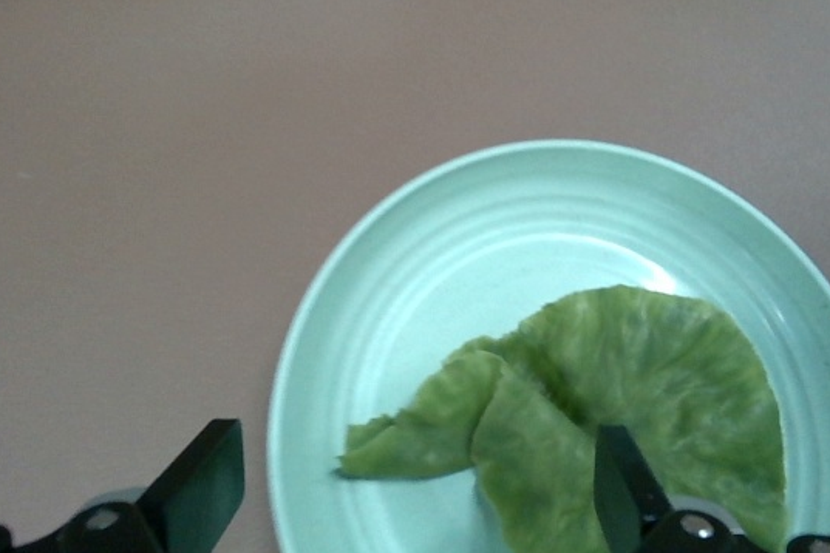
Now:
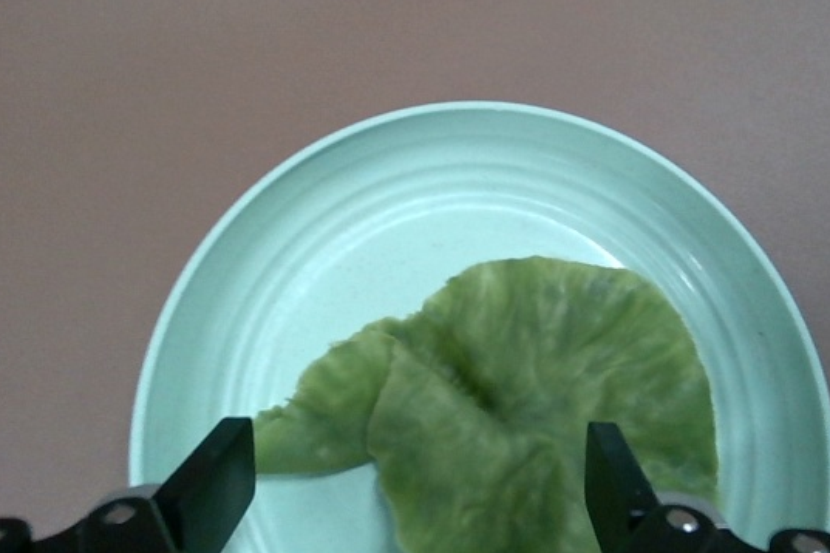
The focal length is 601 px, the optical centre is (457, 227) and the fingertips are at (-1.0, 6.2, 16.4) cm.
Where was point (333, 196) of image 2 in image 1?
[433, 223]
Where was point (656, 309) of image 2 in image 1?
[729, 337]
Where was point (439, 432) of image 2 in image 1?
[540, 444]
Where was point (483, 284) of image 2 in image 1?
[579, 312]
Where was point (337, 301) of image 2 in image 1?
[437, 320]
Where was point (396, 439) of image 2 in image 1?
[498, 448]
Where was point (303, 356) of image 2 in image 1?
[408, 369]
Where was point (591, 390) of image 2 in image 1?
[669, 409]
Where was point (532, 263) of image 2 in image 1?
[617, 291]
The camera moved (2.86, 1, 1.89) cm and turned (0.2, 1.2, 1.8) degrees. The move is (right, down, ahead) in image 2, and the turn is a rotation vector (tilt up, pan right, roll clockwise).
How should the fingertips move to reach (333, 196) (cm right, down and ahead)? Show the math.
Same point in image 1: (433, 223)
Lens distortion: small
With the camera's turn undone = (433, 223) rotated by (-0.2, -1.2, -1.8) degrees = (420, 226)
Shift in x = 420 - 333 = 87 px
Pixels from centre = 420 - 457 = -37 px
Depth = (focal length · move right - pixels from centre · move ahead) / shift = (601 · 2.86 - (-37) · 1.89) / 87 = (1718.86 - (-69.93)) / 87 = 1788.79 / 87 = 20.6 cm
Right of the camera = (x - centre x) · depth / focal length = (333 - 457) · 20.6 / 601 = -4.3 cm
Down from the camera = (y - centre y) · depth / focal length = (196 - 227) · 20.6 / 601 = -1.1 cm
Offset = (right, down, depth) - fingertips = (-4.3, -1.1, 20.6) - (-1.0, 6.2, 16.4) = (-3.3, -7.3, 4.2) cm
Between the fingers? no
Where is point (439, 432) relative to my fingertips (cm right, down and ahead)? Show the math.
Same point in image 1: (540, 444)
Lens distortion: small
With the camera's turn undone = (540, 444) rotated by (-0.2, -1.2, -1.8) degrees = (534, 443)
Shift in x = 534 - 439 = 95 px
Pixels from centre = 534 - 457 = 77 px
Depth = (focal length · move right - pixels from centre · move ahead) / shift = (601 · 2.86 - 77 · 1.89) / 95 = (1718.86 - 145.53) / 95 = 1573.33 / 95 = 16.6 cm
Right of the camera = (x - centre x) · depth / focal length = (439 - 457) · 16.6 / 601 = -0.5 cm
Down from the camera = (y - centre y) · depth / focal length = (432 - 227) · 16.6 / 601 = 5.7 cm
Offset = (right, down, depth) - fingertips = (-0.5, 5.7, 16.6) - (-1.0, 6.2, 16.4) = (0.5, -0.5, 0.2) cm
Between the fingers? yes
